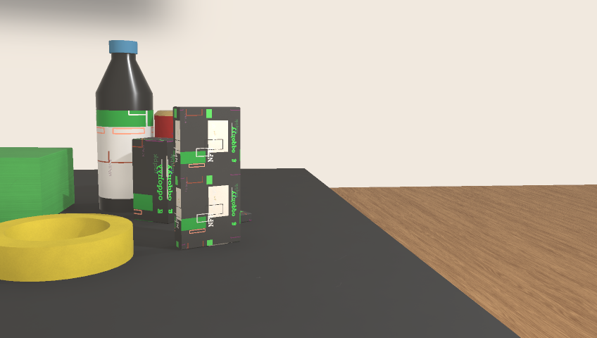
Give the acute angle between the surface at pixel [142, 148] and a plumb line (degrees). 0 deg.
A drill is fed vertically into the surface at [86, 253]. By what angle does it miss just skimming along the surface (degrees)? 0 deg.
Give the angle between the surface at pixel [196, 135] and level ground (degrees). 90 deg.
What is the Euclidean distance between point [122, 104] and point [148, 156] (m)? 0.076 m.
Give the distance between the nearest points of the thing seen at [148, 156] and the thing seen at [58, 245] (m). 0.076 m.
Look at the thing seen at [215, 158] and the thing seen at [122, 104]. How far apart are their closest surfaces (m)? 0.153 m.
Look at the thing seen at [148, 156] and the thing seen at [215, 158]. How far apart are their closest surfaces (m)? 0.080 m.
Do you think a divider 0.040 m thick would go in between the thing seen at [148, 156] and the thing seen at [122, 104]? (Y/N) N.
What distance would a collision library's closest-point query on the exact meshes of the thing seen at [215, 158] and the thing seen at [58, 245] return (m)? 0.035 m.
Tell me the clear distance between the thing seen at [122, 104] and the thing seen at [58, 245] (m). 0.114 m.
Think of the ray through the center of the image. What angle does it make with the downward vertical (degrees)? 82 deg.
